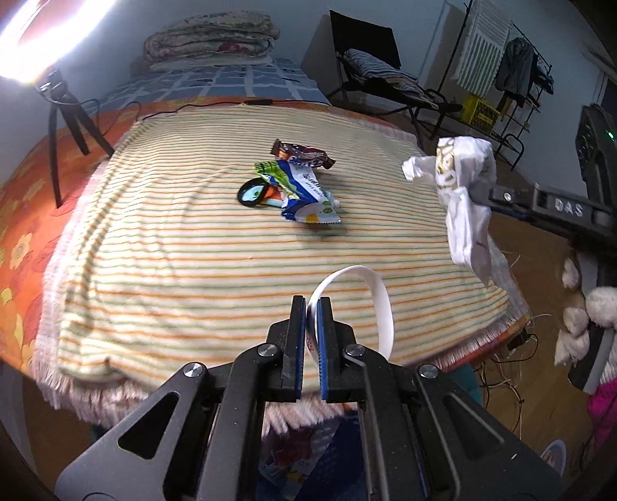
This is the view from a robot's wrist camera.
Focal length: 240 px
Measured in 3D, the distance from the white paper strip at <380, 296> to the brown candy wrapper at <304, 153> is 19.2 cm.
The blue-green snack wrapper at <304, 189> and the striped bed cover at <173, 239> sit about 14.3 cm from each other.
Looking through the camera, the blue-green snack wrapper at <304, 189> is about 24.5 cm away.
